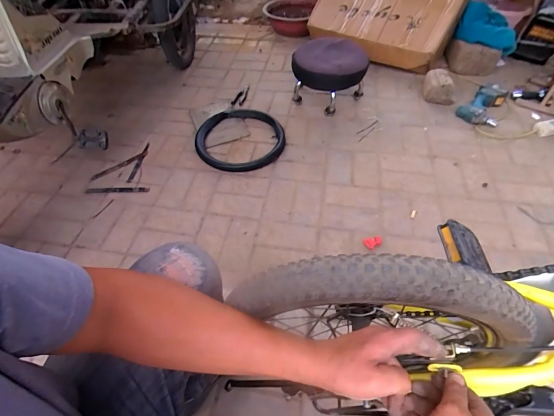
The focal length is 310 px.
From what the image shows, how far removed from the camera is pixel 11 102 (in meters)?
0.936

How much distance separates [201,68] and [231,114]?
57.4cm

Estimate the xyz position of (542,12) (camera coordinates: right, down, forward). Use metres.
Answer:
(1.184, -0.871, 1.376)

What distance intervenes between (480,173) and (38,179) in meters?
1.672

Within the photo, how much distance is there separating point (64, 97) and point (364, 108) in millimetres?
1203

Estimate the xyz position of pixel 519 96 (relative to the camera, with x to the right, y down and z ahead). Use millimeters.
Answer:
(1071, -494, 1362)

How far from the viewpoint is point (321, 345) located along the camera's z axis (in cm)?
32.4

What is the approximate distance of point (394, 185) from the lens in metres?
1.111

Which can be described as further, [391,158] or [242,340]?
[391,158]

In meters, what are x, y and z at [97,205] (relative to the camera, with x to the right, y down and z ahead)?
(-0.635, -0.010, 1.092)

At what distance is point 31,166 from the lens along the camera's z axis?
1.245 meters

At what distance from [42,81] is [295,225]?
3.233 ft

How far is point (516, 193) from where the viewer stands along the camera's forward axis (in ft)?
3.443

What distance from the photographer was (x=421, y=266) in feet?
0.933

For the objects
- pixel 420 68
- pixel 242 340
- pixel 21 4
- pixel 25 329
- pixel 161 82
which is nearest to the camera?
pixel 25 329

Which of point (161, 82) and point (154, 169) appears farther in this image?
point (161, 82)

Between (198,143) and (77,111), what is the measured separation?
0.699m

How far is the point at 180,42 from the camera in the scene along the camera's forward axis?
1581 mm

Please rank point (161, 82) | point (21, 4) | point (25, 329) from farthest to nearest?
1. point (161, 82)
2. point (21, 4)
3. point (25, 329)

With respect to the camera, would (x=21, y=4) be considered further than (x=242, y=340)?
Yes

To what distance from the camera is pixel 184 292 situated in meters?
0.333

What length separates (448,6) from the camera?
4.817 feet

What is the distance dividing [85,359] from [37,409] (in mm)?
126
